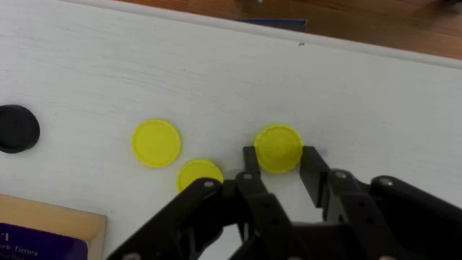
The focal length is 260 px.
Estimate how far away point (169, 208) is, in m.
0.102
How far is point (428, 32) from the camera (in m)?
0.780
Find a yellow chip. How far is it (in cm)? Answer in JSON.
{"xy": [278, 144], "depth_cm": 16.9}
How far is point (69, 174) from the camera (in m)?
0.182
